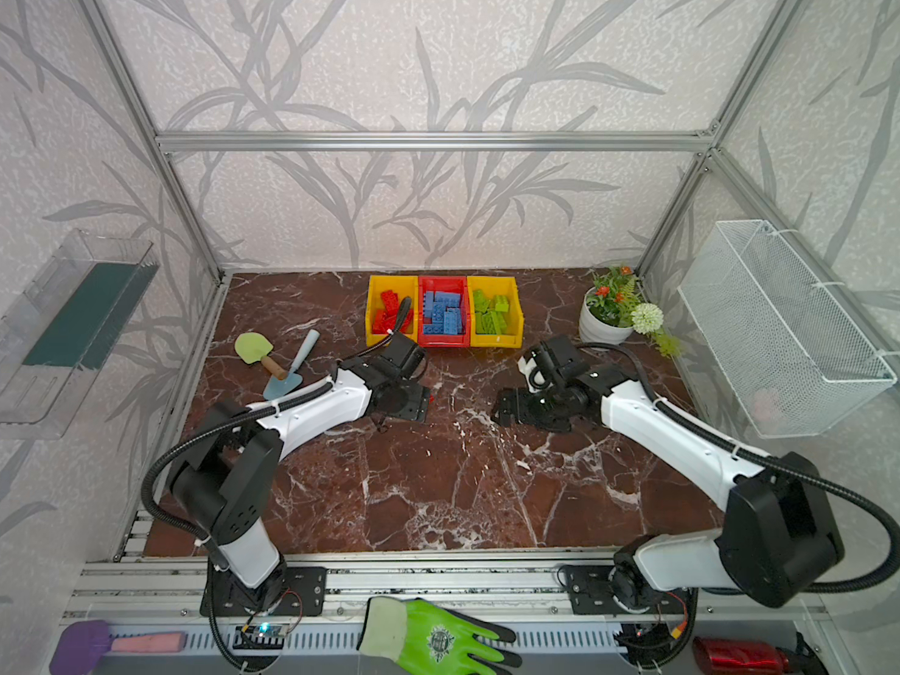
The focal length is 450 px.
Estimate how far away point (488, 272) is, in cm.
123.3
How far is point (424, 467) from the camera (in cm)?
88.9
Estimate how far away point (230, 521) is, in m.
0.45
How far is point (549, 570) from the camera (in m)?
0.79
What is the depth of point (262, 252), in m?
1.22
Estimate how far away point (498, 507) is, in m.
0.84
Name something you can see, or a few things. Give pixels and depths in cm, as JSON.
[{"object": "blue lego", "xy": [443, 308], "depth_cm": 111.2}, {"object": "teal toy trowel", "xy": [311, 338], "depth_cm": 106.0}, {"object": "white potted flower plant", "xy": [614, 308], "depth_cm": 96.3}, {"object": "green toy spade", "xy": [251, 347], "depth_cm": 107.4}]
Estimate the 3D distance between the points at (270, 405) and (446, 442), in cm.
50.6
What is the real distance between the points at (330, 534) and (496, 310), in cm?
61.4
